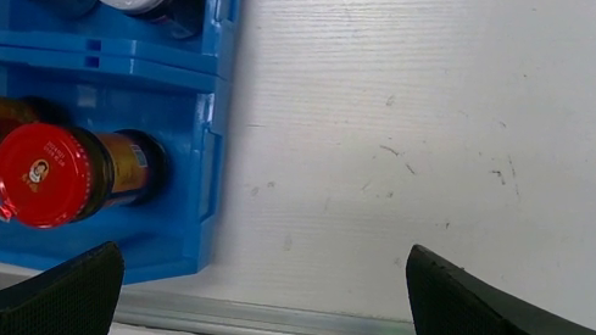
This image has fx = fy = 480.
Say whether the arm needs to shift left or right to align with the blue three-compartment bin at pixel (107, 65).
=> Left!
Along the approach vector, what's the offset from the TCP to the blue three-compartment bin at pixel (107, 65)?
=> 0.182 m more.
